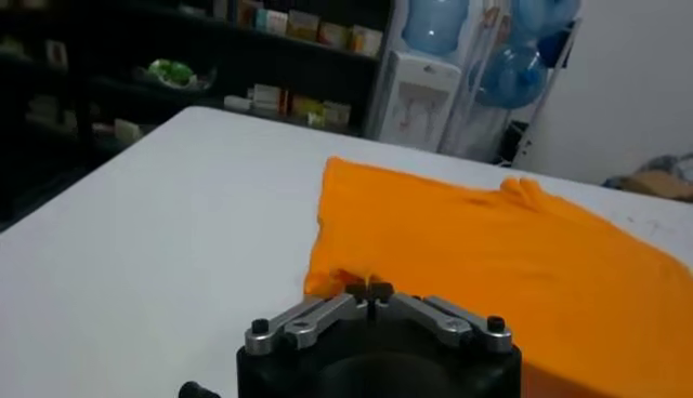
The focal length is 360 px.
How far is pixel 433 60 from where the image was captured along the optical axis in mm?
1634

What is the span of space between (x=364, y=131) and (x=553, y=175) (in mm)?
1269

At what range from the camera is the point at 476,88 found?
167.1 cm

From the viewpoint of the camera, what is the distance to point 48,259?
298mm

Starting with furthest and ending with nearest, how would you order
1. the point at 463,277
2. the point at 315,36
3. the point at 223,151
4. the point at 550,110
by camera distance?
the point at 550,110, the point at 315,36, the point at 223,151, the point at 463,277

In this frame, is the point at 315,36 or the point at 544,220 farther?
the point at 315,36

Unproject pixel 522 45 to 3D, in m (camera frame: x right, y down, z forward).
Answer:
(0.802, -0.726, 1.637)

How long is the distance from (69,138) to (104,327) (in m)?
2.154

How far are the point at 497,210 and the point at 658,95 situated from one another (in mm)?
2190

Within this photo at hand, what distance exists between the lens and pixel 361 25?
184.8cm

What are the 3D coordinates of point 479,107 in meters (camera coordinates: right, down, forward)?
(0.747, -0.547, 2.046)

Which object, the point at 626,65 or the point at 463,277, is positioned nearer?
the point at 463,277

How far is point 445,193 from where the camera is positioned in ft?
1.884

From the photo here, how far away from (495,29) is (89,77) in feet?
6.206

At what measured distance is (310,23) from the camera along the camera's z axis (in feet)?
5.700

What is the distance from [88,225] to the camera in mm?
344

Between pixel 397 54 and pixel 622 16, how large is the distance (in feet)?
4.064

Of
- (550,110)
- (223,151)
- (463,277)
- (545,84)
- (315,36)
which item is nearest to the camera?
(463,277)

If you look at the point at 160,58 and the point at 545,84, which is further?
the point at 160,58

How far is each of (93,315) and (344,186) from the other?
1.095 ft

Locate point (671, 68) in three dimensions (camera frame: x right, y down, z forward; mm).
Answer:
(1768, -734, 1935)

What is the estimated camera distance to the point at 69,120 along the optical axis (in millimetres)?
1941

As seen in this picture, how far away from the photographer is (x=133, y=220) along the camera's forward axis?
1.197ft
